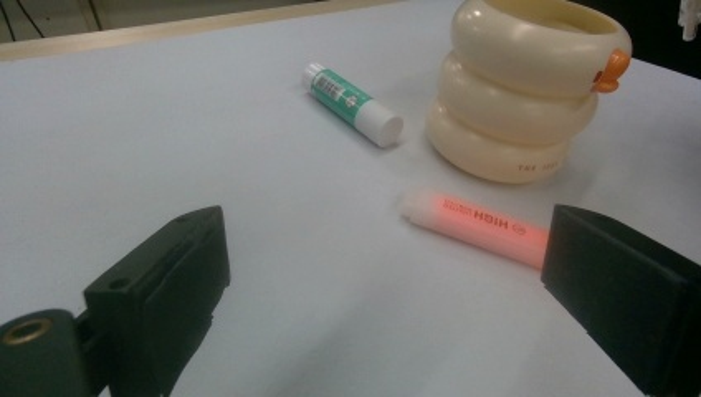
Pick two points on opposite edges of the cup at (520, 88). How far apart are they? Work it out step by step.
Real span: about 9.5 cm
Edges: (441, 67), (596, 109)
Apparent span = sqrt((596 - 441)^2 + (109 - 67)^2) = 161 px
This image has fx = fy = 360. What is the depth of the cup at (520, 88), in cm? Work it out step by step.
Distance from the camera = focal length * real span / apparent span = 360 * 9.5 / 161 = 21.2 cm
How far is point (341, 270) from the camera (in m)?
0.181
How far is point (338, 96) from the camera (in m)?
0.270
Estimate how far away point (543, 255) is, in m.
0.188
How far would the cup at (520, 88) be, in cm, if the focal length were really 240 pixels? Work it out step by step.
Distance from the camera = focal length * real span / apparent span = 240 * 9.5 / 161 = 14.2 cm
